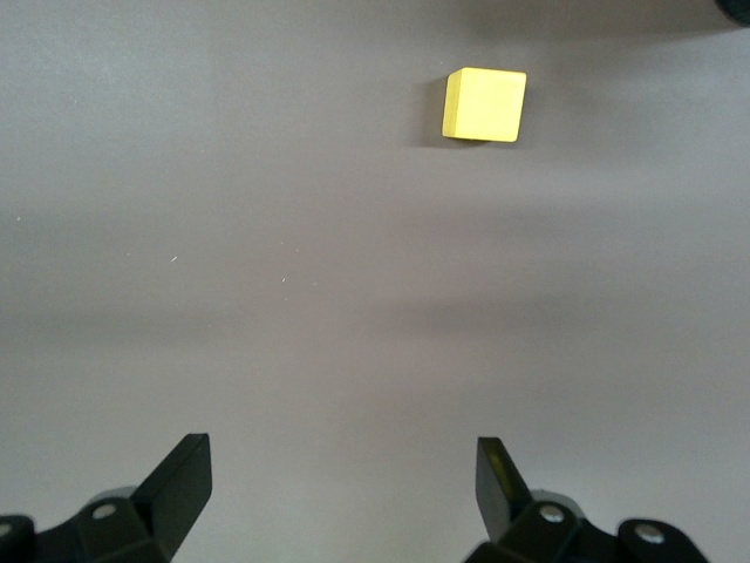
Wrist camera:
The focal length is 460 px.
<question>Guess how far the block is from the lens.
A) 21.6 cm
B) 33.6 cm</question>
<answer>B</answer>
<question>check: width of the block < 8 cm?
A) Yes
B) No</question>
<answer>A</answer>
